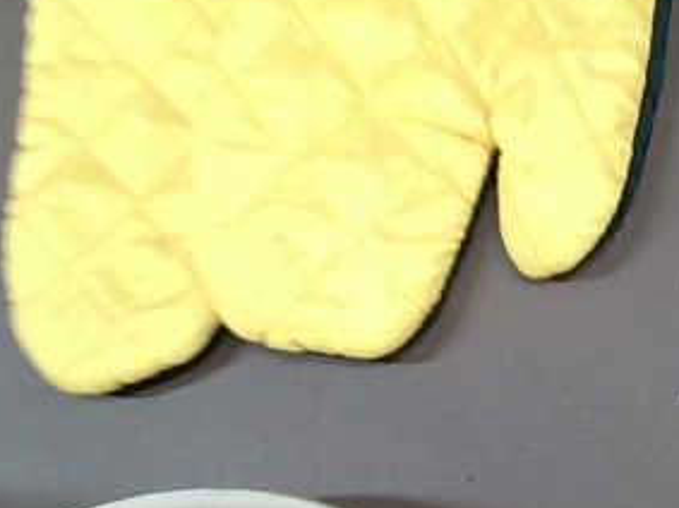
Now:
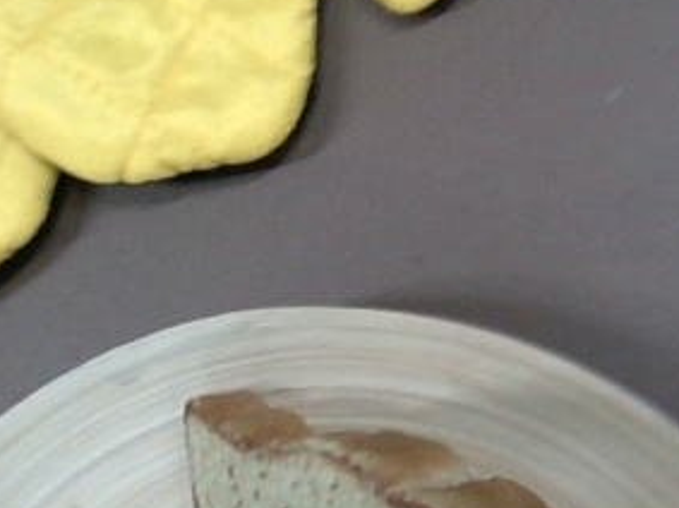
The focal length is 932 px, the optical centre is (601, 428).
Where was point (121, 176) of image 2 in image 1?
[262, 340]
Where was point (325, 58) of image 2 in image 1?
[452, 294]
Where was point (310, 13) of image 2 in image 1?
[449, 255]
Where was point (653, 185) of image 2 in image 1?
out of view
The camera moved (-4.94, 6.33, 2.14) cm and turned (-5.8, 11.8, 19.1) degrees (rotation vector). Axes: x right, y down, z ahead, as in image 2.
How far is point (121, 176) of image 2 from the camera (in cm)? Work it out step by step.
Match in image 1: (262, 340)
Lens distortion: small
With the camera's turn undone = (262, 340) rotated by (5.8, -11.8, -19.1) degrees = (-6, 395)
Parallax in y = 395 - 176 = 219 px
Pixels from centre = 395 - 428 = -33 px
Depth = (focal length * move down - pixels from centre * move ahead) / parallax = (932 * 6.33 - (-33) * 2.14) / 219 = (5899.56 - (-70.62)) / 219 = 5970.18 / 219 = 27.3 cm
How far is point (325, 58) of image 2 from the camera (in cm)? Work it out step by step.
Match in image 1: (452, 294)
Lens distortion: small
With the camera's turn undone = (452, 294) rotated by (5.8, -11.8, -19.1) degrees = (188, 281)
Parallax in y = 281 - 58 = 223 px
Pixels from centre = 281 - 428 = -147 px
Depth = (focal length * move down - pixels from centre * move ahead) / parallax = (932 * 6.33 - (-147) * 2.14) / 223 = (5899.56 - (-314.58)) / 223 = 6214.14 / 223 = 27.9 cm
